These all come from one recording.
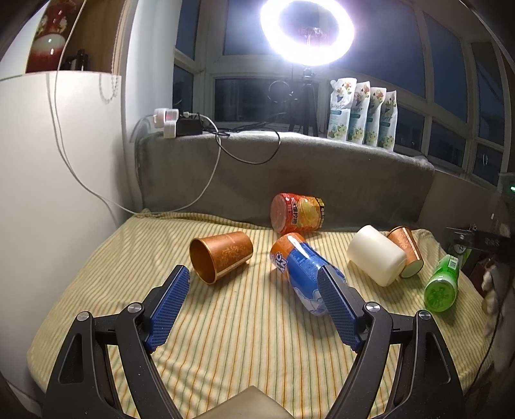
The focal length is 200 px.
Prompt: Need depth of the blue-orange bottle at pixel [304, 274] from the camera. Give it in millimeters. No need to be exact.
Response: 241

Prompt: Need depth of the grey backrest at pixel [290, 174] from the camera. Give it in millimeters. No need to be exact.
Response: 441

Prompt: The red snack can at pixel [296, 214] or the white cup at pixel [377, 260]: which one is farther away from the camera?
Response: red snack can

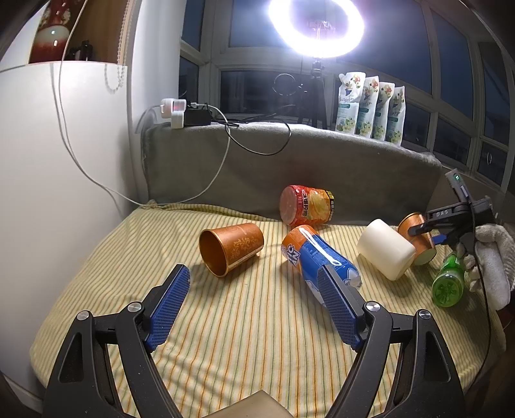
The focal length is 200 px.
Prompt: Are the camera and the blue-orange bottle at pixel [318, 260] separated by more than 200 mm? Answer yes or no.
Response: yes

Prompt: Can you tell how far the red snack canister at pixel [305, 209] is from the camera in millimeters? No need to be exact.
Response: 372

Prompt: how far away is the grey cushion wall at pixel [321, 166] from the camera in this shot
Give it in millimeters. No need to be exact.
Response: 427

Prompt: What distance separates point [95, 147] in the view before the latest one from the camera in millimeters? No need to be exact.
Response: 330

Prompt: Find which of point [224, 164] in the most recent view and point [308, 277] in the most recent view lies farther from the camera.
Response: point [224, 164] in the most recent view

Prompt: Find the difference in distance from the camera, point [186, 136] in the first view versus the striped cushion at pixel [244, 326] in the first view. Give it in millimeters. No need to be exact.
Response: 202

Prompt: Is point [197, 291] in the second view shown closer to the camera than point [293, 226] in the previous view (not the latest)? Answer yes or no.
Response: yes

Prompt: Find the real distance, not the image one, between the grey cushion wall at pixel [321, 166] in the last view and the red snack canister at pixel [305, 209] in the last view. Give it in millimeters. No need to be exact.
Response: 126

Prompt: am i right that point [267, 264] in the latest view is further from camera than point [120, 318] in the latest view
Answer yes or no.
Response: yes

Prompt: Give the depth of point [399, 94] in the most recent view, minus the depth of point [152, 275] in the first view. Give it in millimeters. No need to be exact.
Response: 161

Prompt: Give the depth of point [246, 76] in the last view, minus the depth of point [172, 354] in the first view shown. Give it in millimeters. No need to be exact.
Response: 814

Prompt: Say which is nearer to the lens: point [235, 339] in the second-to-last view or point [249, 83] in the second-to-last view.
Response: point [235, 339] in the second-to-last view

